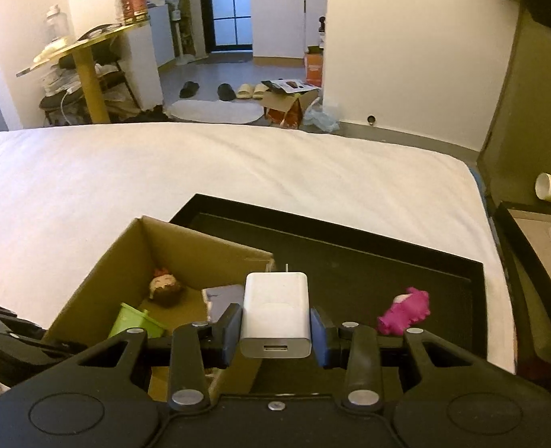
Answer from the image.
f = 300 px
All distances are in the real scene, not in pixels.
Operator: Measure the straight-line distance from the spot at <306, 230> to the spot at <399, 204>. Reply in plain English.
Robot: The distance from the spot at <306, 230> to the spot at <399, 204> is 16.5 cm.
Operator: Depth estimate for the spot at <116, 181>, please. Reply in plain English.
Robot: The z-distance from the camera to the spot at <116, 181> is 51.1 cm.
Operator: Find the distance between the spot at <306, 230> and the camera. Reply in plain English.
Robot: From where the picture was taken, the spot at <306, 230> is about 39.0 cm away.
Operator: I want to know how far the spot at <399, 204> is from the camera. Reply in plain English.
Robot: The distance between the lens and the spot at <399, 204> is 43.8 cm.
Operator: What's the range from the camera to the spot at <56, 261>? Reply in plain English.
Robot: Relative to the camera, the spot at <56, 261> sits at a depth of 37.2 cm.
